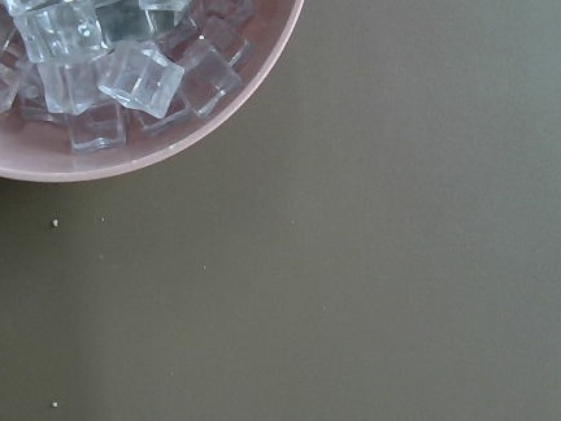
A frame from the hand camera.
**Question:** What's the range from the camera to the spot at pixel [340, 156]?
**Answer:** The spot at pixel [340, 156] lies at roughly 33.4cm from the camera.

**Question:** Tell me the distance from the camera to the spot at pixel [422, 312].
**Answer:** From the viewpoint of this photo, the spot at pixel [422, 312] is 34.9cm away.

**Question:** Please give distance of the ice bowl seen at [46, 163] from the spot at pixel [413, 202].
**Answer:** The segment joining the ice bowl seen at [46, 163] and the spot at pixel [413, 202] has a length of 19.9cm.

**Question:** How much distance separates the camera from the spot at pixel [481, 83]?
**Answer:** In camera coordinates, the spot at pixel [481, 83] has a depth of 34.1cm.

